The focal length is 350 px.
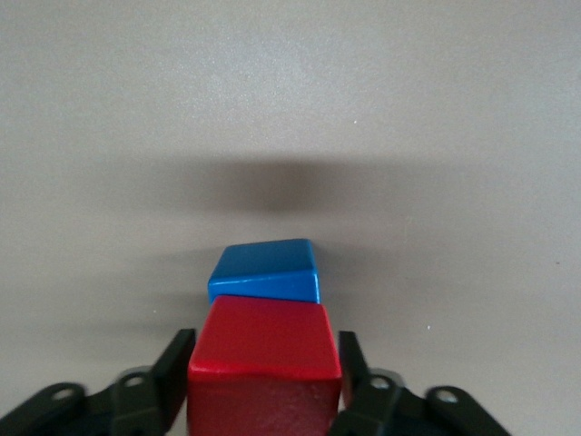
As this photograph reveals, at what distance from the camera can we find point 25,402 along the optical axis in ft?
0.34

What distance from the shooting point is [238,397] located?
4.45 inches

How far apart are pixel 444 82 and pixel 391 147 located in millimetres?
42

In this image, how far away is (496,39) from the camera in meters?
0.18

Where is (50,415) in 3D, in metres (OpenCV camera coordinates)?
(-0.067, 0.054, 0.096)

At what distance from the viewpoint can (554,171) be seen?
0.641 feet

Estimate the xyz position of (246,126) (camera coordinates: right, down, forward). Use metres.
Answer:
(-0.024, -0.049, 0.184)

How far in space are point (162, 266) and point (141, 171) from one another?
55 millimetres

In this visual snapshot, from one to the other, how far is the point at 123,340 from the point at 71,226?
0.245 feet

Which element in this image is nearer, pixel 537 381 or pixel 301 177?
pixel 301 177

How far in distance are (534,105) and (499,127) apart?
0.02m

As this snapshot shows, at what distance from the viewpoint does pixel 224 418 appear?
114 mm

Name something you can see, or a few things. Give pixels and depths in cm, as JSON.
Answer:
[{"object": "blue cube", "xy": [268, 273], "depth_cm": 15.9}, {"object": "red block", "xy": [263, 360], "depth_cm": 11.8}]

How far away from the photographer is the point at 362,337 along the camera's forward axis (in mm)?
217

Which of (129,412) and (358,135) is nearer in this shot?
(129,412)

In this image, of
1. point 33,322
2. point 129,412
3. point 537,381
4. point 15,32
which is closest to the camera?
point 129,412

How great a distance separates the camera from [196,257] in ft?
0.66

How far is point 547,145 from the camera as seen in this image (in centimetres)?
19.2
